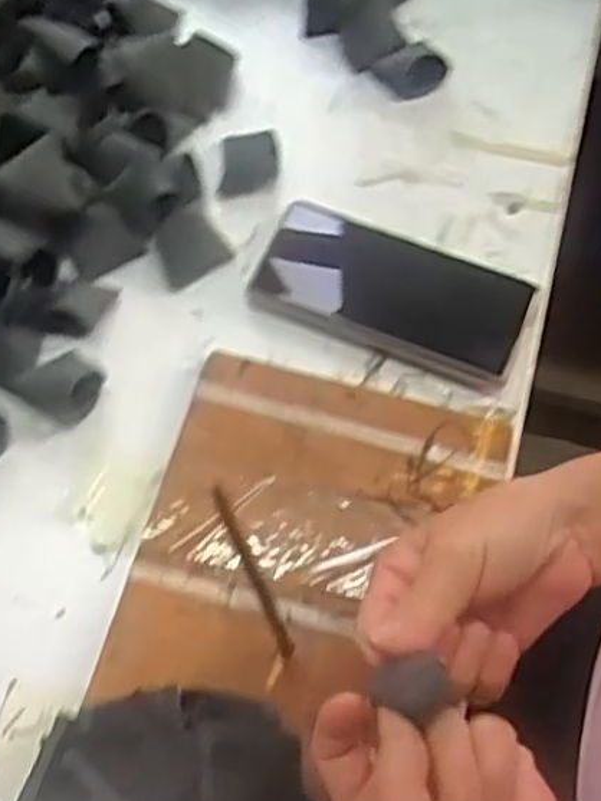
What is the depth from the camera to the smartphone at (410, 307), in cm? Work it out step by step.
Edge pixels: (266, 250), (518, 341)
Actual size across the view ≈ 15.7 cm
Apparent size = √((518 − 266)² + (341 − 250)²) = 268 px
Focal length ≈ 880 px
Distance = focal length × actual size / apparent size = 880 × 15.7 / 268 = 51.6 cm
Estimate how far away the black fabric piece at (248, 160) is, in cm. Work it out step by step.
Edge pixels: (248, 132), (248, 196)
Actual size across the view ≈ 3.9 cm
Apparent size = 196 − 132 = 64 px
Distance = focal length × actual size / apparent size = 880 × 3.9 / 64 = 53.6 cm
